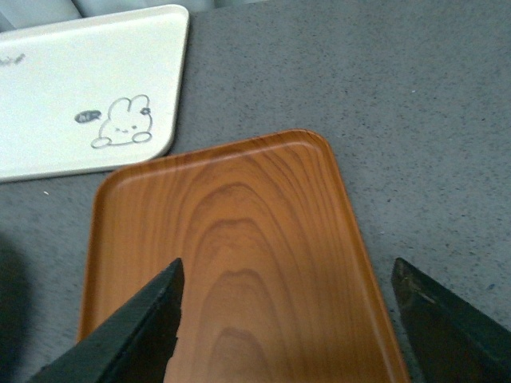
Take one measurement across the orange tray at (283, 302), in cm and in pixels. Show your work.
Real size: about 22.4 cm
Edges: (89, 256), (367, 256)
Apparent size = 367 - 89 = 278 px
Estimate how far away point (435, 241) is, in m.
0.235
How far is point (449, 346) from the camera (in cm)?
7.6
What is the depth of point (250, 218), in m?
0.267
